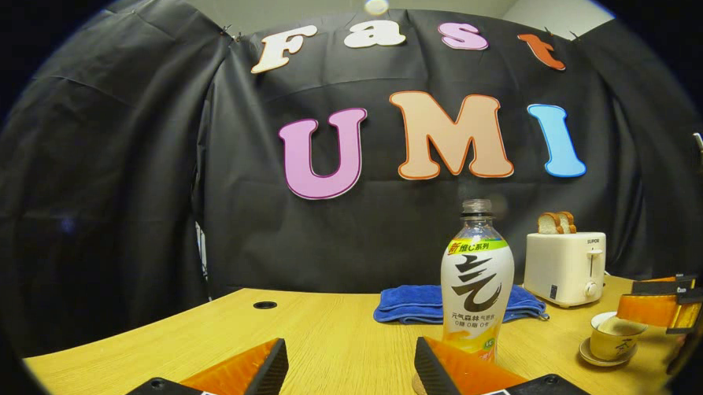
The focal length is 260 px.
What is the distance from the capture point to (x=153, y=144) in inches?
27.09

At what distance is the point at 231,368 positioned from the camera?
0.084m

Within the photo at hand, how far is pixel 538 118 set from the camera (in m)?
0.707

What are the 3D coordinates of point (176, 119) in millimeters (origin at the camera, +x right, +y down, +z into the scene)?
(-687, -386, 790)

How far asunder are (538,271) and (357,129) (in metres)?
0.744

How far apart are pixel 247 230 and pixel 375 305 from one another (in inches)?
22.56

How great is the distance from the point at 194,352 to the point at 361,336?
25.6cm

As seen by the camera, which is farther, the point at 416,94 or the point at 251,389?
the point at 416,94

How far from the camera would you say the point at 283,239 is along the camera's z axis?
854 mm

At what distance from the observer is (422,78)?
82.2 cm

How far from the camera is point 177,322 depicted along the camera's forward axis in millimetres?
332

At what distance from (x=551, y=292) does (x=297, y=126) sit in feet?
3.248

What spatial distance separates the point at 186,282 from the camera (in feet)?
2.420

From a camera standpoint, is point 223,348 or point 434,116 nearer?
point 223,348

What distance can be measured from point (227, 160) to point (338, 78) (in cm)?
55.9

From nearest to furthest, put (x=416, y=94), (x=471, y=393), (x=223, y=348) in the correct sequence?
(x=471, y=393)
(x=223, y=348)
(x=416, y=94)

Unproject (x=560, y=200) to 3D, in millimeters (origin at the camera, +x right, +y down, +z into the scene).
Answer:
(714, -24, 648)

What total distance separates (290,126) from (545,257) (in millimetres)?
960

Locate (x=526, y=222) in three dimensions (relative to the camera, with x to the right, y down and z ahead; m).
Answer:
(0.570, 0.070, 0.680)

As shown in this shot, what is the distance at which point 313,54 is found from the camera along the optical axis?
3.192 ft

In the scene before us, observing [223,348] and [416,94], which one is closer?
[223,348]

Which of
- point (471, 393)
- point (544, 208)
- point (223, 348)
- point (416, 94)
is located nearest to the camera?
point (471, 393)

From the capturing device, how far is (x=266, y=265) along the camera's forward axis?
838 millimetres
